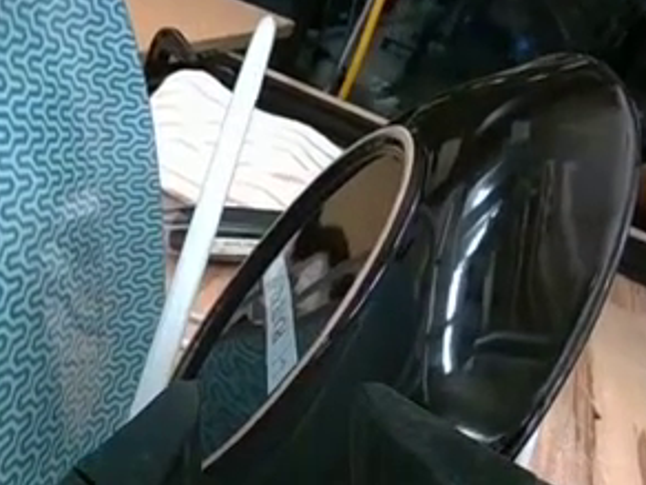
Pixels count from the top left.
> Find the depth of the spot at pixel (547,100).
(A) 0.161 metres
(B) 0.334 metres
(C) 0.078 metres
(A) 0.161 metres
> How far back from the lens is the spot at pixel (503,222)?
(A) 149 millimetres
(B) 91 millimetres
(A) 149 millimetres
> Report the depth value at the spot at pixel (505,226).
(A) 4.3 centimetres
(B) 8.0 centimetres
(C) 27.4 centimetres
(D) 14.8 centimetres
(D) 14.8 centimetres
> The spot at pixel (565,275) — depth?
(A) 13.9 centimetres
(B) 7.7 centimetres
(A) 13.9 centimetres
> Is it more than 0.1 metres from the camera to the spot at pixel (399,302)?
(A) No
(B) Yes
(B) Yes
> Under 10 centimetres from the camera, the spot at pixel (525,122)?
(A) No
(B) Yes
(A) No
